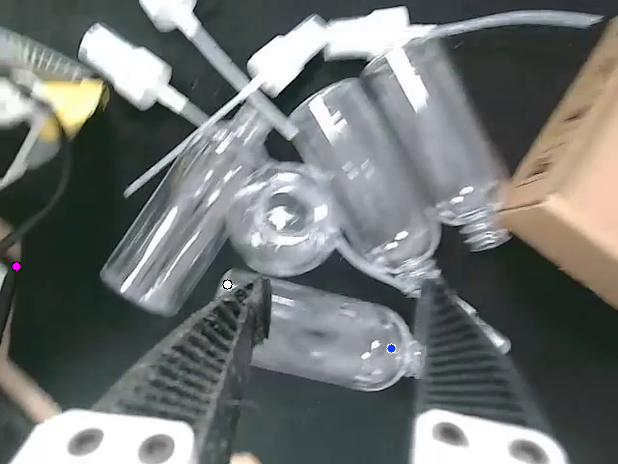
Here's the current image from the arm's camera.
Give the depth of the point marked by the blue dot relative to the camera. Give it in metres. About 0.225 metres.
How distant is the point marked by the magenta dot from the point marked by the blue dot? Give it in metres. About 0.197 metres.
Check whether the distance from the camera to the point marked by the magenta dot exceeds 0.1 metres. Yes.
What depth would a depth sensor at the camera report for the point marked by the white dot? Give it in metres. About 0.229 metres.
